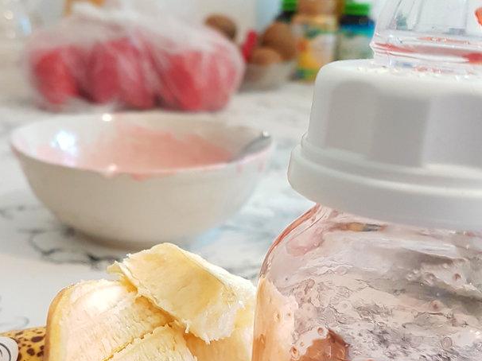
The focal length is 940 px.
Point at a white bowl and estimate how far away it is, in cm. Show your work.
Location: (140, 172)
Edge pixels: (22, 169), (257, 174)
Apparent size = √((257 − 22)² + (174 − 169)²) = 235 px
Actual size ≈ 14.1 cm
Distance = focal length × actual size ÷ apparent size = 940 × 14.1 ÷ 235 = 56.4 cm
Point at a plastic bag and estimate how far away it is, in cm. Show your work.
Location: (131, 60)
Edge pixels: (27, 53), (243, 66)
Apparent size = √((243 − 27)² + (66 − 53)²) = 216 px
Actual size ≈ 19.3 cm
Distance = focal length × actual size ÷ apparent size = 940 × 19.3 ÷ 216 = 84.0 cm
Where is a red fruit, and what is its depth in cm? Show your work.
Location: (200, 78)
Edge pixels: (161, 91), (242, 64)
Apparent size = √((242 − 161)² + (91 − 64)²) = 85 px
Actual size ≈ 7.7 cm
Distance = focal length × actual size ÷ apparent size = 940 × 7.7 ÷ 85 = 85.2 cm
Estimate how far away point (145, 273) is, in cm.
43.4
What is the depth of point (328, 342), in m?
0.43
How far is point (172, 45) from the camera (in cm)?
82.8
